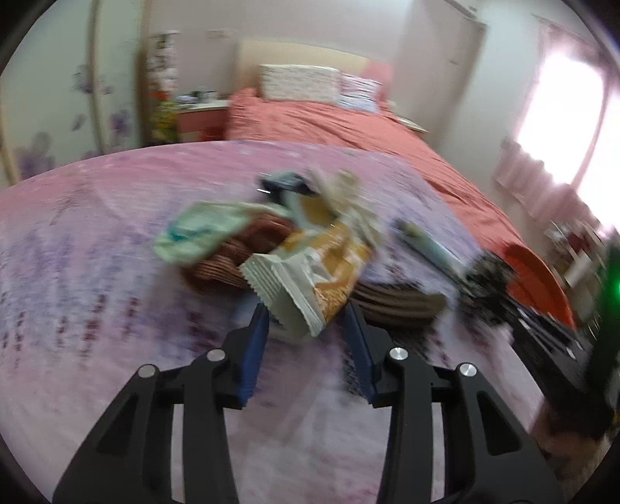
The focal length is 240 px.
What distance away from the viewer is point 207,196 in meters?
0.266

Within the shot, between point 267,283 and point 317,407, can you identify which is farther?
point 317,407

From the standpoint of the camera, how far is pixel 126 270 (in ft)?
0.578

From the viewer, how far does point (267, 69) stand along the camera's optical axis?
4.895 feet

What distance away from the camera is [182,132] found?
5.140 feet

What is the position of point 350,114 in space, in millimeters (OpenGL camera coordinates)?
(335, 1115, -1667)

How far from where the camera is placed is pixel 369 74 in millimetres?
1784

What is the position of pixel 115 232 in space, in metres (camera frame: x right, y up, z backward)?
(-0.217, 0.024, -0.202)

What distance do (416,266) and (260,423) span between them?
8.44 inches

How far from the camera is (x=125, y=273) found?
0.173m

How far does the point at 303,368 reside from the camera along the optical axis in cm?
15.5

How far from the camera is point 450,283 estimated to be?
23.6 centimetres

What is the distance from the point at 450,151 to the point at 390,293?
3.202 metres

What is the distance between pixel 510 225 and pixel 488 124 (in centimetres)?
182.5

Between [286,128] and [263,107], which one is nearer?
[286,128]

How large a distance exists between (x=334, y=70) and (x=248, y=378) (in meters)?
2.290

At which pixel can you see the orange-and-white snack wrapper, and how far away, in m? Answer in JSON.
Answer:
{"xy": [310, 279], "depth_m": 0.123}

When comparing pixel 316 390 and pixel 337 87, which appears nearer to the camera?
pixel 316 390
